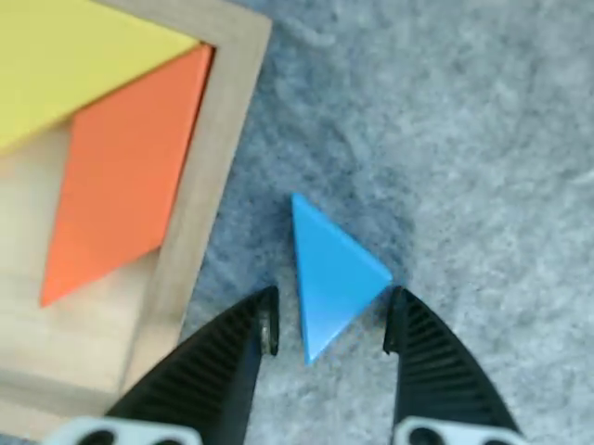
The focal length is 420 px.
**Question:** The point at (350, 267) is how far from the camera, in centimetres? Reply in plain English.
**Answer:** I'd say 11.0 centimetres.

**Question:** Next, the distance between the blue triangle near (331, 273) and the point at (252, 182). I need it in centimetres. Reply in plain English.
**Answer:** About 3.2 centimetres apart.

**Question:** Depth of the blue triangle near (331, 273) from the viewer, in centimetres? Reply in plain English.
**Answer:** Close to 11.0 centimetres.

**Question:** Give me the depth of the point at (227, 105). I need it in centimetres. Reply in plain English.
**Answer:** Estimated at 9.8 centimetres.

